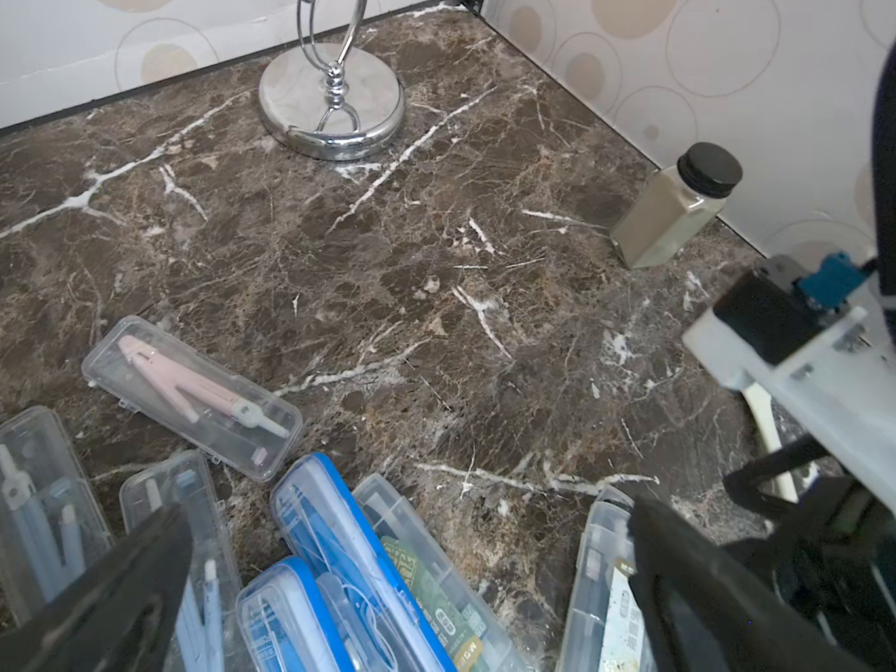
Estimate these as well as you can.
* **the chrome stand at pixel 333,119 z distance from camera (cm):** 41.0
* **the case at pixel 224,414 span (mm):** 140
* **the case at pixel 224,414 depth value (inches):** 10.9
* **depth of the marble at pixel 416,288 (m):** 0.357
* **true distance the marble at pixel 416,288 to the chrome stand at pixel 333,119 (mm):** 173
